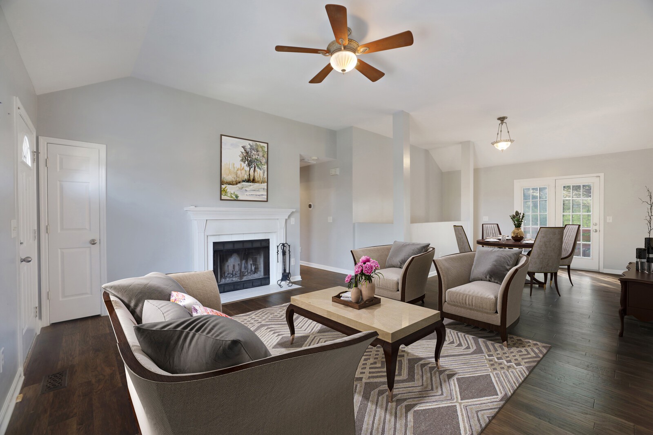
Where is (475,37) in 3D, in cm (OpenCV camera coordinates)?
(141, -170, 281)

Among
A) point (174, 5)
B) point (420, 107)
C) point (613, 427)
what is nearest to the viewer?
point (613, 427)

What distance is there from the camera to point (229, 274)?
453 centimetres

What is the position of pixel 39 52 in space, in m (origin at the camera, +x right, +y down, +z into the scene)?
(-2.33, -1.34, 2.41)

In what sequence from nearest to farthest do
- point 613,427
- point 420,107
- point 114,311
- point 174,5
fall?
point 114,311
point 613,427
point 174,5
point 420,107

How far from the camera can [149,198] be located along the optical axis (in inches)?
147

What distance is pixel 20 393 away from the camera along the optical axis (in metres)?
1.99

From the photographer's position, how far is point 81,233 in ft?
10.9

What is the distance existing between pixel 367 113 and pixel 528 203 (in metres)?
4.67

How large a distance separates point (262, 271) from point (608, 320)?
4488mm

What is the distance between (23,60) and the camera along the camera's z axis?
2.44 m

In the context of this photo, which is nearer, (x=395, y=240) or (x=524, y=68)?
(x=524, y=68)

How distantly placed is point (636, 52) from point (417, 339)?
12.3 feet

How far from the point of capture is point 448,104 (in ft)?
14.8

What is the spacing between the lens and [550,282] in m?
4.80

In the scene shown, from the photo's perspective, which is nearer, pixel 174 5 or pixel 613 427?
pixel 613 427

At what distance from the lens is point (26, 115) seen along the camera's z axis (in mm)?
2520

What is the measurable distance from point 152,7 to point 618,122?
7208 millimetres

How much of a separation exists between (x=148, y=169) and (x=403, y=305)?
3.42m

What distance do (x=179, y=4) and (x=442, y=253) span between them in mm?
5692

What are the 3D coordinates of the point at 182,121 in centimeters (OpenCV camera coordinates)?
(-196, -131, 404)

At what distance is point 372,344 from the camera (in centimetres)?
230

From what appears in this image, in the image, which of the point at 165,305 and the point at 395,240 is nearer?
the point at 165,305
